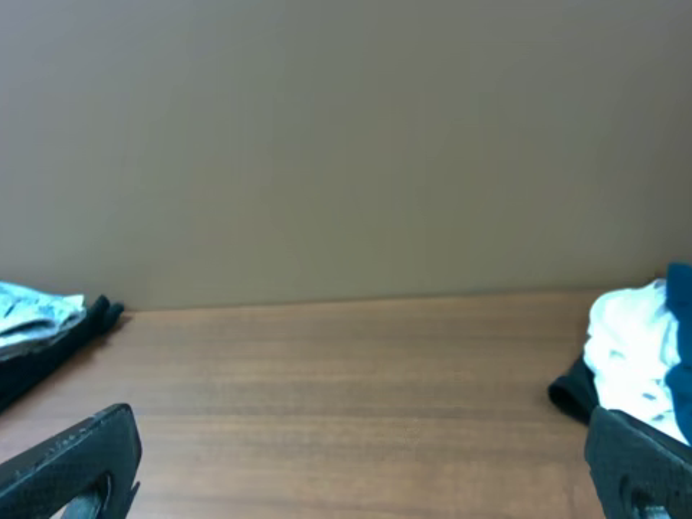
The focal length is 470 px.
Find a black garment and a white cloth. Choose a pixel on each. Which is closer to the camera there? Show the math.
Black garment: at (571, 389), depth ~ 40.1 cm
White cloth: at (632, 351), depth ~ 44.6 cm
Compare the depths: 40.1 < 44.6
Closer to the camera: black garment
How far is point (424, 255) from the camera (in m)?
0.62
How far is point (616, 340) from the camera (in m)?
0.47
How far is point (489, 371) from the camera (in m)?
0.48
